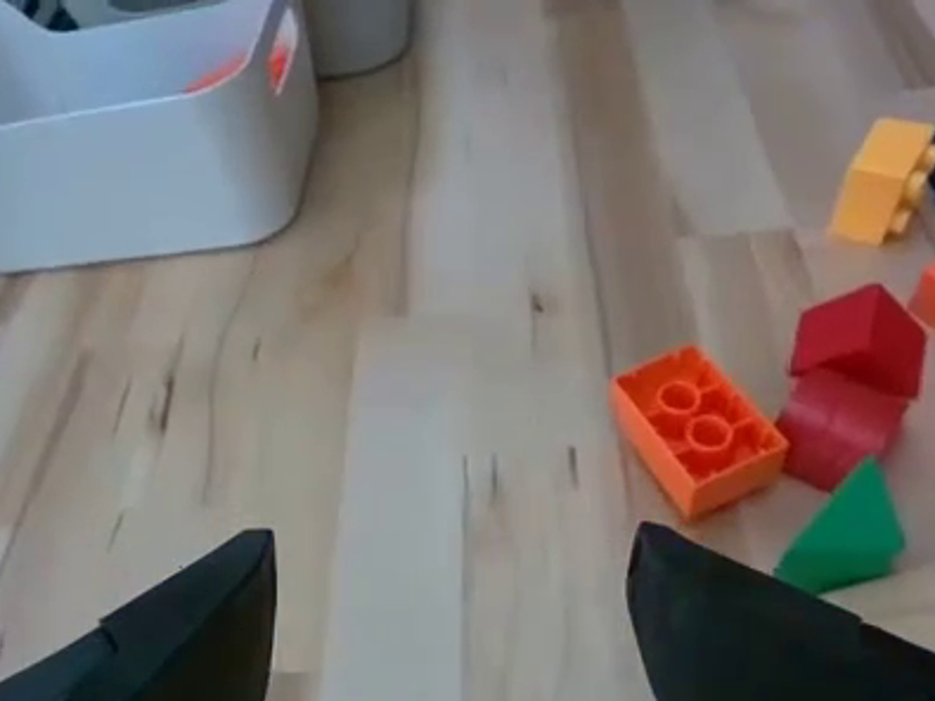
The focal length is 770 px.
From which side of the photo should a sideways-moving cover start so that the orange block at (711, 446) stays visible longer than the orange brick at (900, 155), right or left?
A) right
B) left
A
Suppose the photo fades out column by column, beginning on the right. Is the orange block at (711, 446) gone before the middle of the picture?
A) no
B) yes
B
